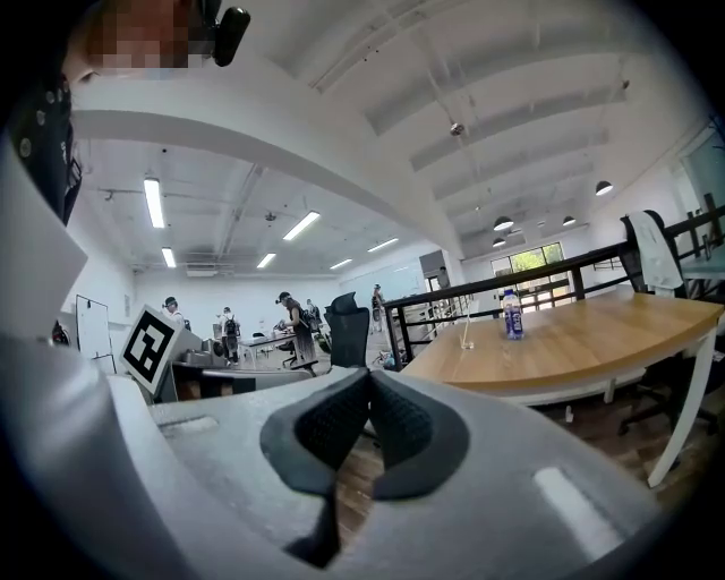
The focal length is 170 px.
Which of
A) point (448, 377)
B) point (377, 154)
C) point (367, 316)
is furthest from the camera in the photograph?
point (377, 154)

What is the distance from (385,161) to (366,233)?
384.3 cm

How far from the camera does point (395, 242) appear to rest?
618.3 centimetres

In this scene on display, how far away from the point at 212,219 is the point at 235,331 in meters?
2.822

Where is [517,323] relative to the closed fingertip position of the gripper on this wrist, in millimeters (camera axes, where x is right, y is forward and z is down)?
(638, 466, 95)

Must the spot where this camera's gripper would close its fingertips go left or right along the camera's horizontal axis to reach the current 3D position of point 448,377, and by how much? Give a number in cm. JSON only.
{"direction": "right", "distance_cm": 27.3}

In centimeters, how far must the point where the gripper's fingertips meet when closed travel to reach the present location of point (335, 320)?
153.2

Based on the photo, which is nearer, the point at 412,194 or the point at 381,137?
the point at 381,137

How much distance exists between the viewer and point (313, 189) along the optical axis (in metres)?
3.471

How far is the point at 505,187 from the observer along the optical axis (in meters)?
3.950

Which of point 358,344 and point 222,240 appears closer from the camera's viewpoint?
point 358,344

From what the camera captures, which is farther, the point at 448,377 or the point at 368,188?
the point at 368,188

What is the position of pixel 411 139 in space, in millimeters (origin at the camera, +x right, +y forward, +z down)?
(898, 2678, -2878)

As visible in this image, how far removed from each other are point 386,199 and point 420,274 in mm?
4282

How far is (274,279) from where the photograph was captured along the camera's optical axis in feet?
20.550

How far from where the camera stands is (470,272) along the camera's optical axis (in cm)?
655.9

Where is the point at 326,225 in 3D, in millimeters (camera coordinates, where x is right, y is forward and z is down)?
(-1203, 5113, -1927)

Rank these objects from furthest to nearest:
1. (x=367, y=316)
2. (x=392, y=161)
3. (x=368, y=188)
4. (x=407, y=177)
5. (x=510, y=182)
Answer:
(x=510, y=182) → (x=407, y=177) → (x=392, y=161) → (x=368, y=188) → (x=367, y=316)

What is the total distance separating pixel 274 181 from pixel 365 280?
14.712ft

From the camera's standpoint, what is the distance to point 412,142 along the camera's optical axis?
8.967ft

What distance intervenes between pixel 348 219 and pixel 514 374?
523.7cm

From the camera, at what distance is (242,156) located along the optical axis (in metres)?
0.954

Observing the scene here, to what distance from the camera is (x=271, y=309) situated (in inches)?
233.04

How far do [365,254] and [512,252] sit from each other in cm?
618.3

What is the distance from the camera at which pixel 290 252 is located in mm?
6239

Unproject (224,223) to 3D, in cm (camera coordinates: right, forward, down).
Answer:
(-350.9, 344.8, -160.3)

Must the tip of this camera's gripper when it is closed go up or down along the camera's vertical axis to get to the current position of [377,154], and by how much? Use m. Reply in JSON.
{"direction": "up", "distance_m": 2.005}
